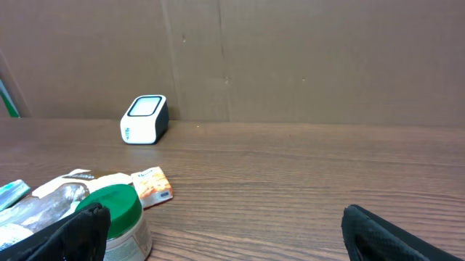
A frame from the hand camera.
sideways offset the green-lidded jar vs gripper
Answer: 11.2 cm left
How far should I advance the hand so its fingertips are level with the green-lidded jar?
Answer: 11.1 cm
